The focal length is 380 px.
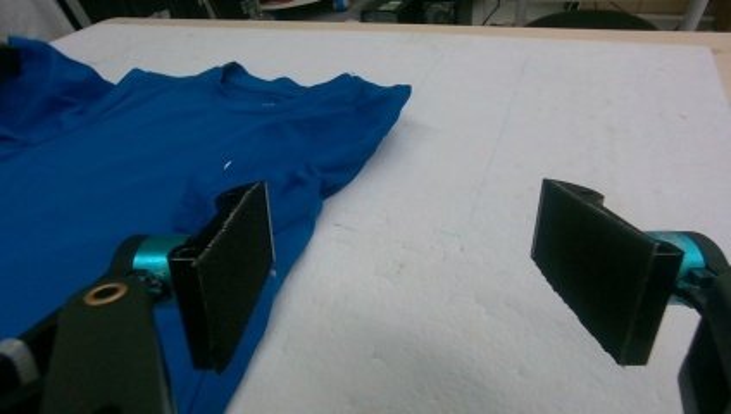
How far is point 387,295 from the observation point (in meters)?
0.17

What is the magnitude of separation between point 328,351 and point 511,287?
0.268 ft

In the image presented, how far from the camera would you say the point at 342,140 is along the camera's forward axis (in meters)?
0.25

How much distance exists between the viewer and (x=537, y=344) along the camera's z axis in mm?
141

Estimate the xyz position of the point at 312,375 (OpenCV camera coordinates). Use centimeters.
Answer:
(-2.0, 6.5, 14.5)

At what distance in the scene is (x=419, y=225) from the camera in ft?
0.63

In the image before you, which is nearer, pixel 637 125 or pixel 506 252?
pixel 506 252

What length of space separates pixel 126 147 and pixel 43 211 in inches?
2.89

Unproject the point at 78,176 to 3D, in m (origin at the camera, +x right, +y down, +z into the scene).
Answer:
(-0.206, -0.022, 0.268)

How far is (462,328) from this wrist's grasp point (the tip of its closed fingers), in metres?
0.06

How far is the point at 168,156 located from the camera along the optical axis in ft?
0.89

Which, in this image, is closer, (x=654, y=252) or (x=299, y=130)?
(x=654, y=252)

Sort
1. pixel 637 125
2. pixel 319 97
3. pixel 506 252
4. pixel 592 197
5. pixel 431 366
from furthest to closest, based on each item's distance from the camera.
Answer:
pixel 319 97 > pixel 637 125 > pixel 506 252 > pixel 431 366 > pixel 592 197

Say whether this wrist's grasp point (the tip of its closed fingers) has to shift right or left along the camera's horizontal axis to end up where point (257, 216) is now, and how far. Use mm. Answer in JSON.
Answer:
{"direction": "left", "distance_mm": 37}

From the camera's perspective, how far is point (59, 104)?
337 mm

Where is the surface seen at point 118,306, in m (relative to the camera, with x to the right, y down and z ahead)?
(-0.041, 0.016, 0.062)

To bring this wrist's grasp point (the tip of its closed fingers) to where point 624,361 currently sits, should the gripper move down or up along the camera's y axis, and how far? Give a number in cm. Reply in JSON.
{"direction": "down", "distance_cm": 2.4}

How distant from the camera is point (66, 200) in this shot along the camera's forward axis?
0.25 m

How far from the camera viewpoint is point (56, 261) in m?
0.21

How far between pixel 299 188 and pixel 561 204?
147 millimetres

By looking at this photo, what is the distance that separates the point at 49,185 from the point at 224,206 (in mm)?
259

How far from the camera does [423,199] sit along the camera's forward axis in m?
0.21

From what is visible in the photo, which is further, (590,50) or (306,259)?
(590,50)

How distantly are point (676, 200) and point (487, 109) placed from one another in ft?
0.41

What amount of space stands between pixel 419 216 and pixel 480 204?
0.03m

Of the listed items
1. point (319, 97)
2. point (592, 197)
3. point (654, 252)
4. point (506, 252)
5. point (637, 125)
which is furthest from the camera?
point (319, 97)

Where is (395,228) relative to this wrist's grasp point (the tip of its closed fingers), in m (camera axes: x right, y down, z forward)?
(0.007, 0.002, 0.082)
